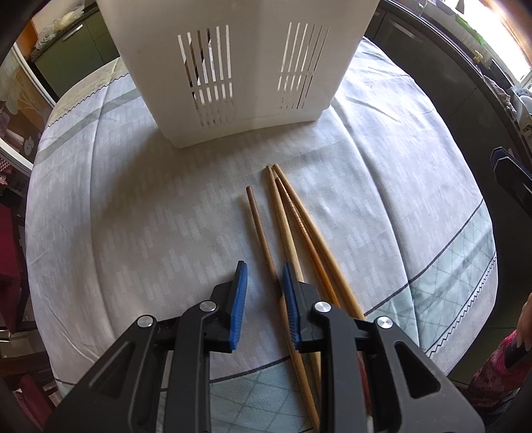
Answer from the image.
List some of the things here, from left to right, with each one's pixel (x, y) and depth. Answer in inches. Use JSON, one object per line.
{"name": "wooden chopstick", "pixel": [291, 252], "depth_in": 5.1}
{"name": "wooden chopstick", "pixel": [332, 297], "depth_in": 4.9}
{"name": "wooden chopstick", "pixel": [354, 310], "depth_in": 4.8}

